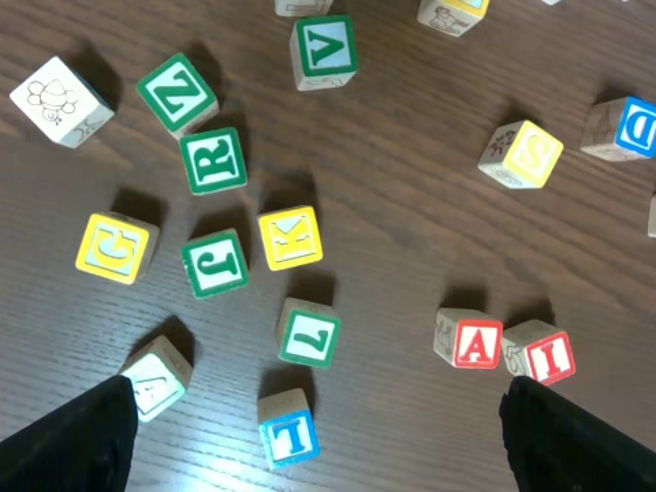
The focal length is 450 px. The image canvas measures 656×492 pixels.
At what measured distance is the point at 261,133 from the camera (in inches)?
10.15

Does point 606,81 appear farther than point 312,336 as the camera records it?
Yes

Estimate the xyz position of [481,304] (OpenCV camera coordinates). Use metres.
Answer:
(0.101, 0.038, 0.295)

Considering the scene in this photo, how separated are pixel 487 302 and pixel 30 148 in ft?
0.95

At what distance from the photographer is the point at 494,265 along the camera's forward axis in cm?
29.4

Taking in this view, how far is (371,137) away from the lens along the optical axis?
0.884 feet

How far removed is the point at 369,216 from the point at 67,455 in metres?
0.22

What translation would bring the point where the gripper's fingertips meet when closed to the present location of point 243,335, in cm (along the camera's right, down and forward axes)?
(-4.8, 2.1, 17.4)

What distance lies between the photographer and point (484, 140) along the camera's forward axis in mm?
283

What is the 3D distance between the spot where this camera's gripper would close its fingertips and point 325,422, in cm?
20.5

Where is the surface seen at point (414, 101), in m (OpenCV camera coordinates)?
(0.053, -0.088, 0.272)

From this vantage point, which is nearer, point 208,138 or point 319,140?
point 208,138

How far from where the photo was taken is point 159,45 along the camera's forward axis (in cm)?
24.3

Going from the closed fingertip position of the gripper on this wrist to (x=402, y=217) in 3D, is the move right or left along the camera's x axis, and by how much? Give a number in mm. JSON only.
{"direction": "right", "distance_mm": 50}

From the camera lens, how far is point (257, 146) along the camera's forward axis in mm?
258

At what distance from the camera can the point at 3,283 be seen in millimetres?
241

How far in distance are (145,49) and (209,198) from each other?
0.09 metres

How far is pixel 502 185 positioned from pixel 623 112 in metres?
0.08

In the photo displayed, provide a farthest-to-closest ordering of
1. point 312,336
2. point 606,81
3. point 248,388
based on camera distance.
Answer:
point 606,81 → point 248,388 → point 312,336

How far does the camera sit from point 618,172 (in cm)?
30.3

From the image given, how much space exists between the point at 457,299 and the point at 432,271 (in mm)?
26

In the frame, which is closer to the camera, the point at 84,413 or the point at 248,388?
the point at 84,413

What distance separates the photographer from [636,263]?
313 mm

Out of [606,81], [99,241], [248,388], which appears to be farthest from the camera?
[606,81]

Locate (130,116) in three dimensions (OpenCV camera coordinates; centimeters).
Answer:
(-11.0, -7.2, 24.4)

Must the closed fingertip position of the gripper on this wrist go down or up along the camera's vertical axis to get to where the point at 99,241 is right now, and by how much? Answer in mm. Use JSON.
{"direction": "up", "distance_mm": 36}

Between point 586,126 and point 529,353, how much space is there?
15.2cm
